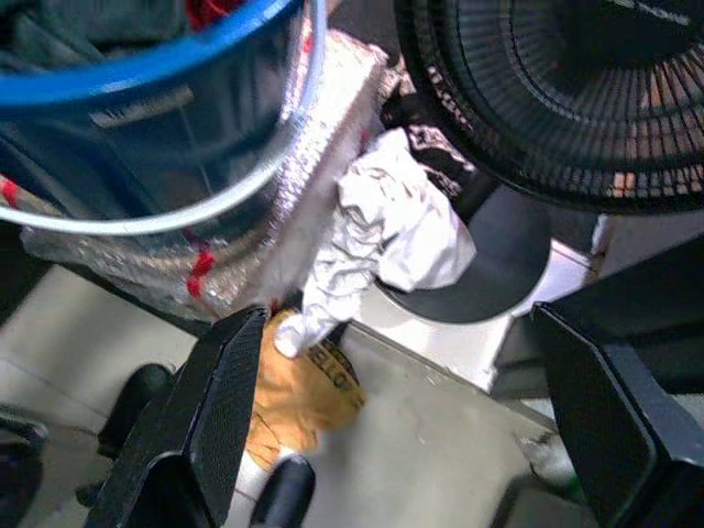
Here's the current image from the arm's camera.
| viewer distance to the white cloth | 59.0 cm. |
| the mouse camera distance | No mouse in view. |
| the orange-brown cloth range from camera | 62.1 cm. |
